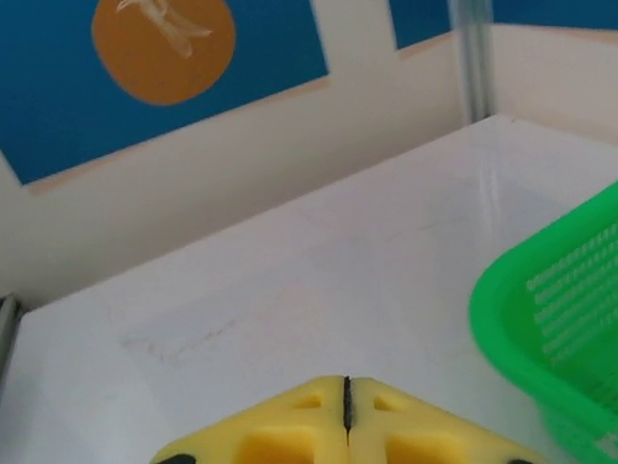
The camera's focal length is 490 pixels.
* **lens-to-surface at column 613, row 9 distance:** 49.5cm.
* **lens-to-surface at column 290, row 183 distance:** 71.3cm.
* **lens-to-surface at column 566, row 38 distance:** 56.7cm.
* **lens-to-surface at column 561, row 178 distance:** 51.9cm.
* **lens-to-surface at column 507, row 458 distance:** 6.2cm.
